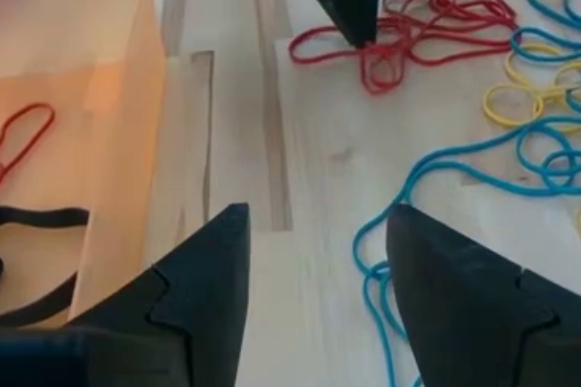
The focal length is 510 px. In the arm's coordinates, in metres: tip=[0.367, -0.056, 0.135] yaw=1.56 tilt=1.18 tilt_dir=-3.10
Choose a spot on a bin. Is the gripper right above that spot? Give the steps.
Bin: at (2, 85)
Spot straight below the gripper: below the picture
Gap right in the picture ≈ -0.220 m
Gap up in the picture ≈ 0.225 m
Picture right, in the arm's axes = (cos(yaw), sin(yaw)) = (cos(1.56), sin(1.56)) = (0.011, 1.000)
Picture up, in the arm's axes = (-sin(yaw), cos(yaw)) = (-1.000, 0.011)
Move = gap right × picture right + gap up × picture up = -0.220 × (0.011, 1.000) + 0.225 × (-1.000, 0.011) = (-0.227, -0.218) m
Target = tip + move = (0.367, -0.056) + (-0.227, -0.218) = (0.140, -0.274) m
Distance to move = √((-0.227)² + (-0.218)²) = 0.315 m
Lined up (within 0.02 m)? 0.315 ≥ 0.02, so no
